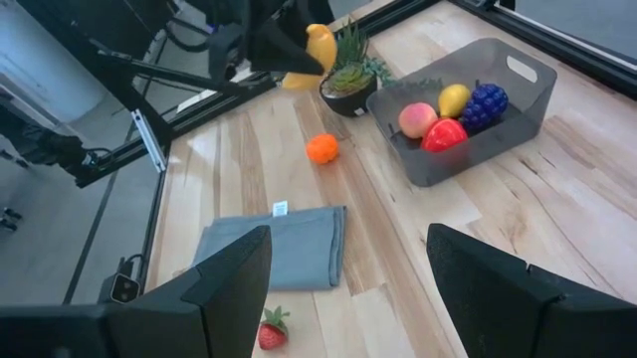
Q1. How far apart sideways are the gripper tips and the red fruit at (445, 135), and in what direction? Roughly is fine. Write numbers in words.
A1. Right: one hundred forty-four millimetres

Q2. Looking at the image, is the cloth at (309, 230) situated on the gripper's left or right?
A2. Left

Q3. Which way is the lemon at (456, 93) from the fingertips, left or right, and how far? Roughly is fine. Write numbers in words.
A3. Right: one hundred seventy-eight millimetres

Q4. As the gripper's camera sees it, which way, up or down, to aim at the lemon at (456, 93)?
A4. Up

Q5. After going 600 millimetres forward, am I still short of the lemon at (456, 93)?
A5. No

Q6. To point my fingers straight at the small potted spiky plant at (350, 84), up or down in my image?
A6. Up

